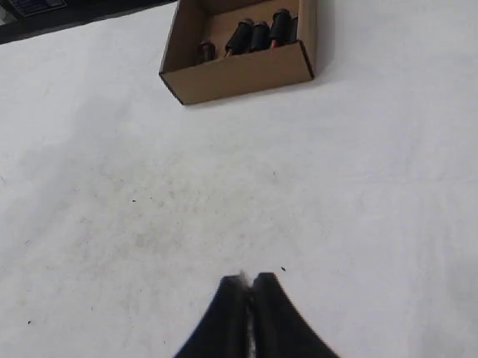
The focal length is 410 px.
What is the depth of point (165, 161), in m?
0.409
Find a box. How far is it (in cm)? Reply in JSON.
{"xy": [200, 20], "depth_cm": 50.5}
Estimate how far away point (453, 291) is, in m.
0.251
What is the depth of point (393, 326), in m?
0.257
